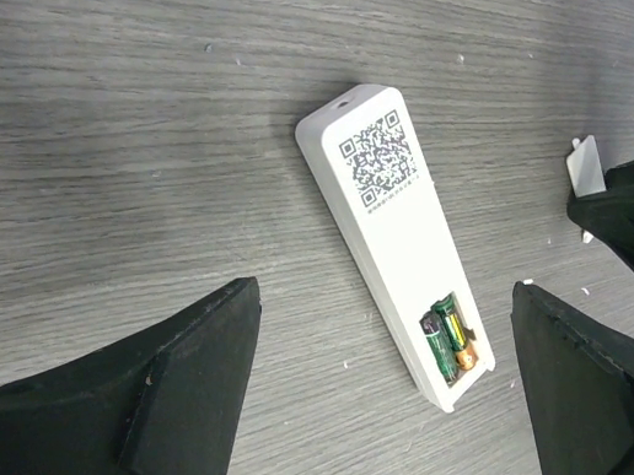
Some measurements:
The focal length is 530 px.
### Please estimate the fingertips' distance from the white remote at (x=359, y=141). Use m.
Looks like 0.053 m.

